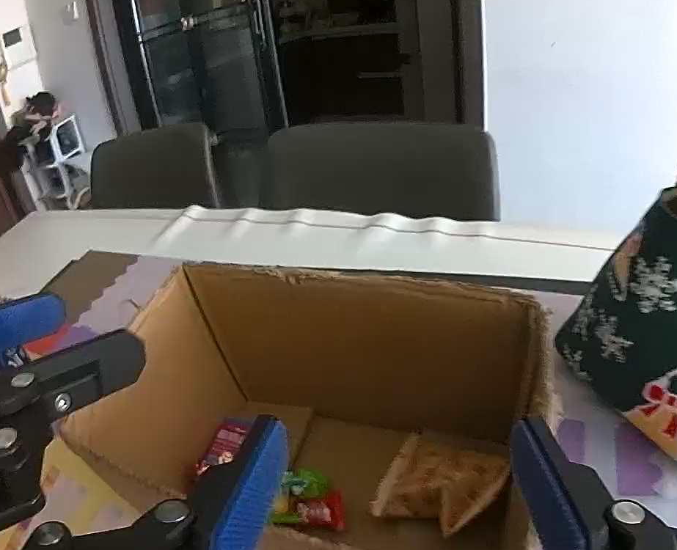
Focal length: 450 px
the tan packet located at (441, 478) camera range: 10.2in.
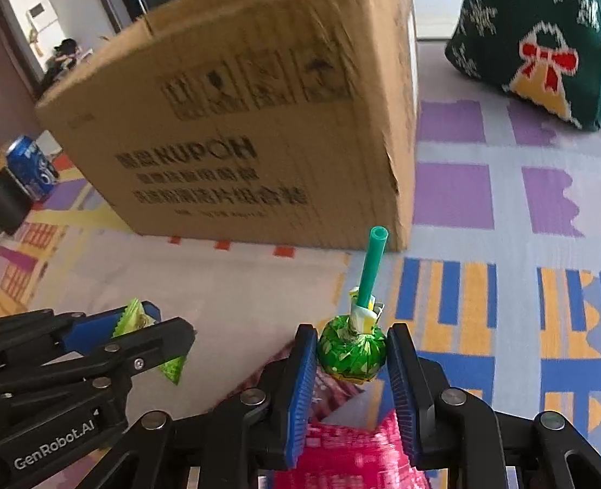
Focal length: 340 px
the green-wrapped lollipop located at (351, 350) camera range: 4.0in.
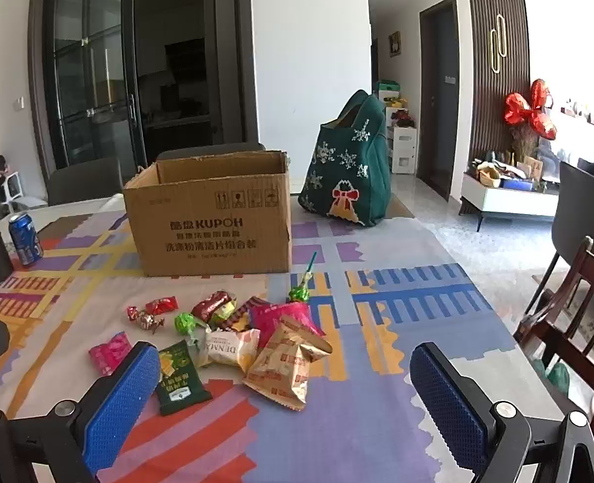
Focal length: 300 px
the open cardboard box located at (212, 219) camera range: 15.5in.
